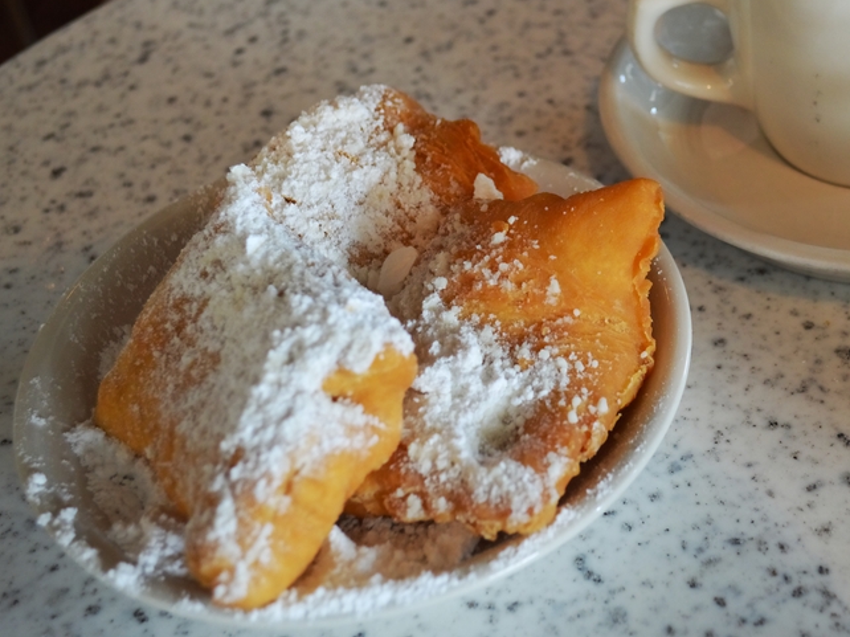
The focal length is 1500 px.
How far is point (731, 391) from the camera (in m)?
0.371
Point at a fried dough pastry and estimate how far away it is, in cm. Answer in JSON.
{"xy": [289, 333], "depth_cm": 30.3}
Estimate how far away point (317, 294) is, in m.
0.310
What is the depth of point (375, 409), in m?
0.301
